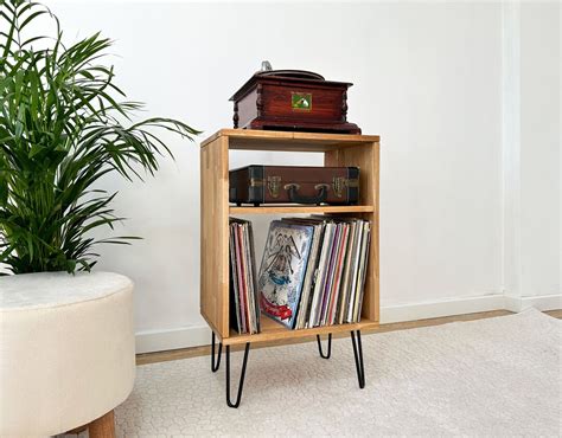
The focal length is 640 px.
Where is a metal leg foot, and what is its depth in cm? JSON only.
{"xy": [241, 377], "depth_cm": 181.3}
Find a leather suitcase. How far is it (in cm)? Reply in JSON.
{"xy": [294, 185], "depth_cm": 183.9}
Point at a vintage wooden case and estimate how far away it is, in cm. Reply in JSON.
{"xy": [293, 103], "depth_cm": 184.5}
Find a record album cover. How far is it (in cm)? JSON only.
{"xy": [283, 270], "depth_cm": 194.9}
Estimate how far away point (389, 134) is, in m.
2.635
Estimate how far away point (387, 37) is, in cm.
261.1
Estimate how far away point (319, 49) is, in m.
2.488
